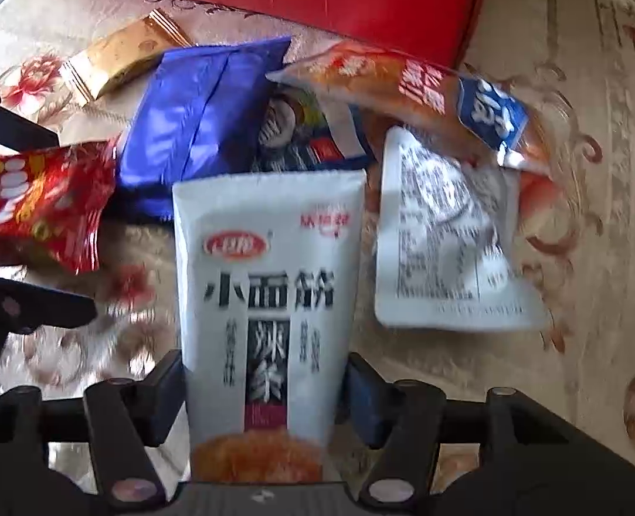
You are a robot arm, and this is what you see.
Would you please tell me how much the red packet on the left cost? I can't tell the price from the photo.
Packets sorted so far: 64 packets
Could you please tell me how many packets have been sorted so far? 64 packets.
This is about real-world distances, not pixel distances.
What's the straight distance from the spot at pixel (460, 51) over to the spot at pixel (296, 367)? No need to be exact. Write numbers in words. nineteen centimetres
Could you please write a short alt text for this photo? Several colourful snack packets lie on a patterned tablecloth in front of a black gripper.
Would you say the spot at pixel (241, 362) sits under 10 centimetres away from the camera? Yes or no? no
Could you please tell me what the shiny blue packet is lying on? A patterned tablecloth.
Calculate the distance from the white packet at (267, 262) to the spot at pixel (57, 242). No need to be exact. Write numbers in words. ten centimetres
